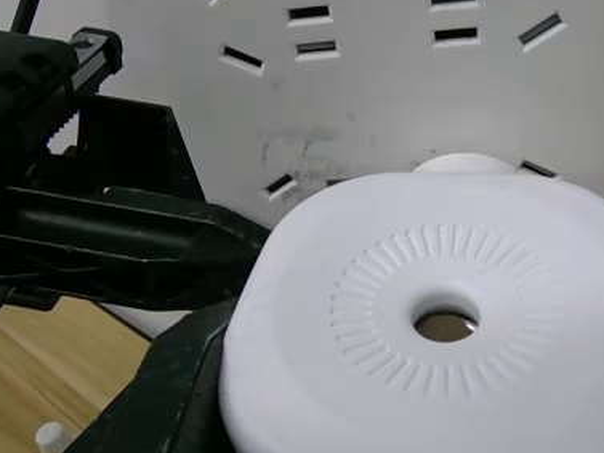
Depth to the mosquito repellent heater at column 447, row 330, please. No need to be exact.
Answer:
0.08 m
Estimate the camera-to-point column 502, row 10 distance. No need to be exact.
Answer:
0.10 m
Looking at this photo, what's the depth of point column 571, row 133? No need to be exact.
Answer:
0.12 m
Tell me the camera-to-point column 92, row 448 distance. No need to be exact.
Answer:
0.07 m
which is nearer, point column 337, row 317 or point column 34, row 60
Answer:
point column 337, row 317
